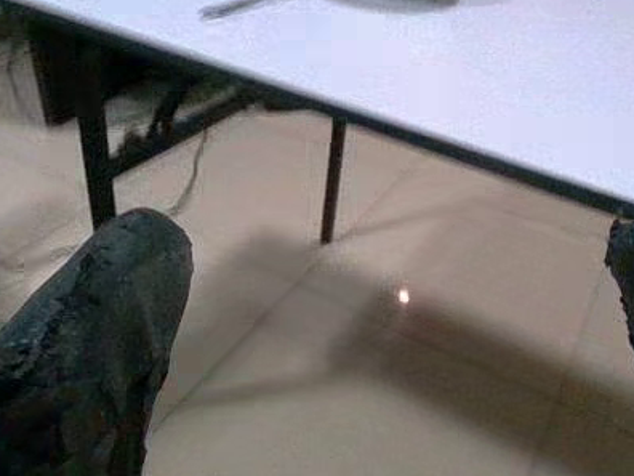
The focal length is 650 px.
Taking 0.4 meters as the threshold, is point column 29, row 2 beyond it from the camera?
yep
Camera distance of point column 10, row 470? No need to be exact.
6 centimeters
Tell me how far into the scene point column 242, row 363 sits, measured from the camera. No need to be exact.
110 centimeters
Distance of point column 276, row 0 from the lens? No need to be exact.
61 centimeters
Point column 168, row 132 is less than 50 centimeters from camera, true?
nope
